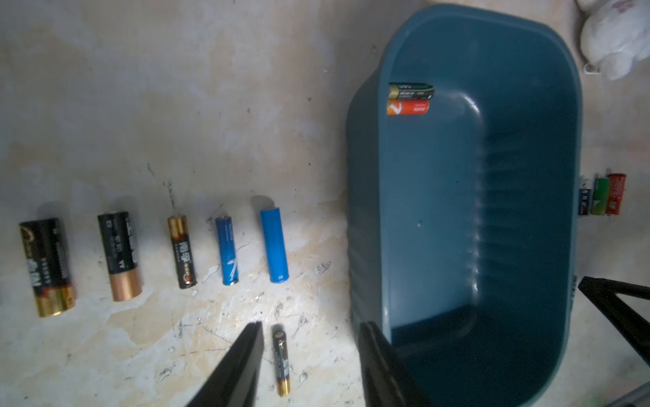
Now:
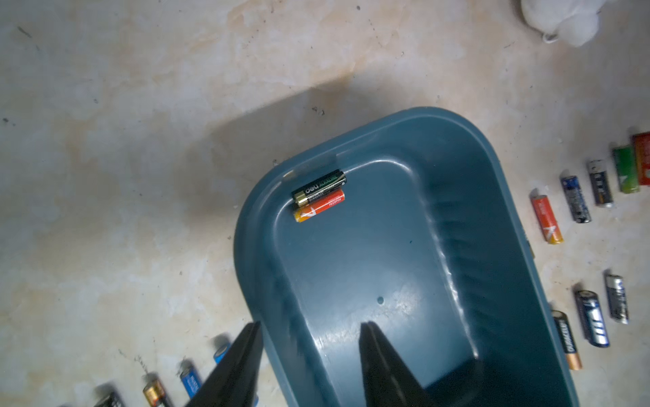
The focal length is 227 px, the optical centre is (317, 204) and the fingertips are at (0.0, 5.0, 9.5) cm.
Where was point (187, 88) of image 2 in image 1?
out of view
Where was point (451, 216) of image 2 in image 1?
[503, 166]
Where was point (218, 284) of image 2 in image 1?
[282, 142]
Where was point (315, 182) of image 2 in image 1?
[409, 83]
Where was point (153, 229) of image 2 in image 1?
[235, 47]
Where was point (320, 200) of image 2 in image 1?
[408, 101]
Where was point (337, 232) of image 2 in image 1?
[407, 144]
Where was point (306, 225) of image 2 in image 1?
[390, 121]
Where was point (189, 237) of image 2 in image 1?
[269, 76]
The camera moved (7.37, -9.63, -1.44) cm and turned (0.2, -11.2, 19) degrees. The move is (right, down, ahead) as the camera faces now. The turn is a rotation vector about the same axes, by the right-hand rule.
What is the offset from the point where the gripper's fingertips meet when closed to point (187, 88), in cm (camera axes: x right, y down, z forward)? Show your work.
Same point in image 1: out of view, so can't triangulate
Estimated depth ≈ 17.7 cm
Right of the camera ≈ -10.2 cm
Down from the camera ≈ -8.4 cm
Offset = (right, down, depth) − fingertips = (-10.2, -8.4, 17.7) − (0.0, 5.0, 9.5) = (-10.2, -13.4, 8.2) cm
Is that point where the fingertips would close? no
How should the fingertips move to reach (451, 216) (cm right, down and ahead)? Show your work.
Same point in image 1: (503, 166)
Lens distortion: small
With the camera's turn undone = (503, 166) rotated by (-0.2, 11.2, -19) degrees = (562, 81)
Disparity in y = 81 − 216 = -135 px
Pixels from centre = 81 − 204 = -123 px
Depth = (focal length × move down − pixels from centre × move ahead) / disparity = (227 × (-9.63) − (-123) × (-1.44)) / (-135) = (-2186.01 − 177.12) / (-135) = -2363.13 / (-135) = 17.5 cm
Right of the camera = (x − centre x) × depth / focal length = (451 − 317) × 17.5 / 227 = 10.3 cm
Down from the camera = (y − centre y) × depth / focal length = (216 − 204) × 17.5 / 227 = 0.9 cm
Offset = (right, down, depth) − fingertips = (10.3, 0.9, 17.5) − (0.0, 5.0, 9.5) = (10.3, -4.1, 8.0) cm
Is that point where the fingertips would close? no
